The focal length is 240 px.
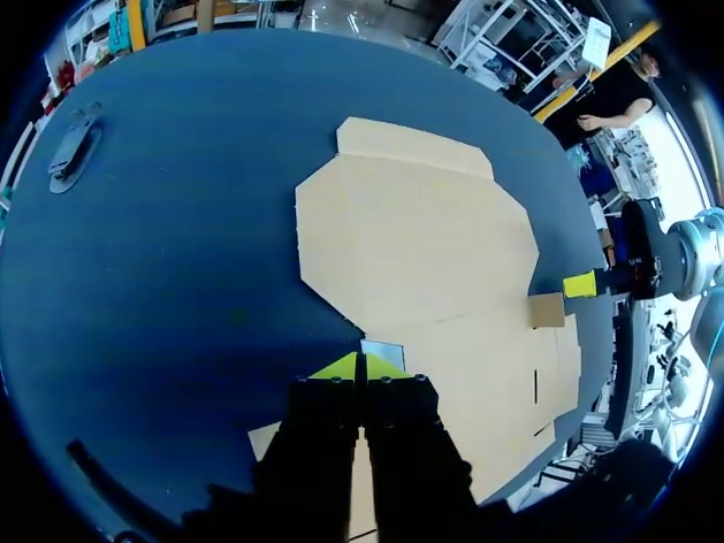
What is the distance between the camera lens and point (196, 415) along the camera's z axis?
10.4cm

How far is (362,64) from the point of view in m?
0.23

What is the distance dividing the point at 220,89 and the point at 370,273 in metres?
0.23

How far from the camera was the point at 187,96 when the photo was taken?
0.469ft

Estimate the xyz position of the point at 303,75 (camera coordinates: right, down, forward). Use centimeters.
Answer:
(-6.3, -20.8, 19.0)

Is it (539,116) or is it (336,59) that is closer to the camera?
(336,59)

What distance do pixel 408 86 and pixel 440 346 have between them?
11.70 inches

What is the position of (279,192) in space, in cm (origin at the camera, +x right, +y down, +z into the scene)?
(-5.7, -5.4, 15.4)

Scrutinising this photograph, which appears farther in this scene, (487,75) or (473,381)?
(487,75)

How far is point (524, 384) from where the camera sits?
0.19 metres

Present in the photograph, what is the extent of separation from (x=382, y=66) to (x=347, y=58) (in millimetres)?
50

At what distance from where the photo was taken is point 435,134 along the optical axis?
0.23 meters

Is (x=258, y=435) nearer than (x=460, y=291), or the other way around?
(x=258, y=435)

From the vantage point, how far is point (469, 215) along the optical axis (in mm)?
206

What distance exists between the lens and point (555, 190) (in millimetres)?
317

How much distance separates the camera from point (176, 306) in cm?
11.6

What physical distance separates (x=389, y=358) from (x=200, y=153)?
204mm

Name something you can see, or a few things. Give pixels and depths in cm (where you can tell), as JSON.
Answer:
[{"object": "dark metal phone stand", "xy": [75, 144]}, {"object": "cardboard", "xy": [418, 237], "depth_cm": 18.0}]
